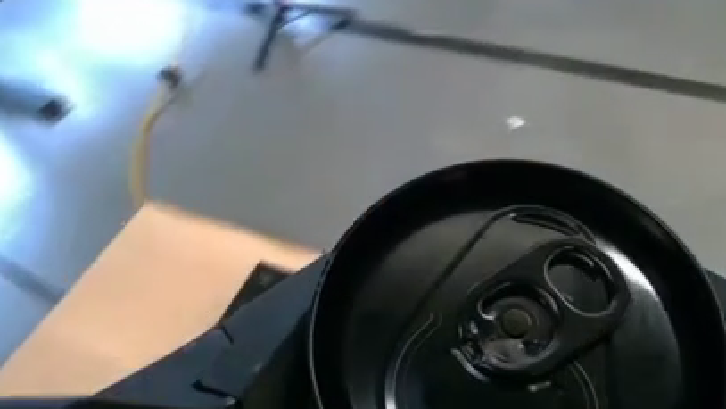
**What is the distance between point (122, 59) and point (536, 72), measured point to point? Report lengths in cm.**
138.3cm

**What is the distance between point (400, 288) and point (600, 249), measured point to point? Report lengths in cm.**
2.9cm

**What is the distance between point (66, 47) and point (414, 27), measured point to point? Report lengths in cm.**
122.8cm

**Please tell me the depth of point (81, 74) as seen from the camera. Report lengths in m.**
2.039m

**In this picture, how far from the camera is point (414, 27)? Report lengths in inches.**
75.4in

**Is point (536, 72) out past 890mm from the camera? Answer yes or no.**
Yes

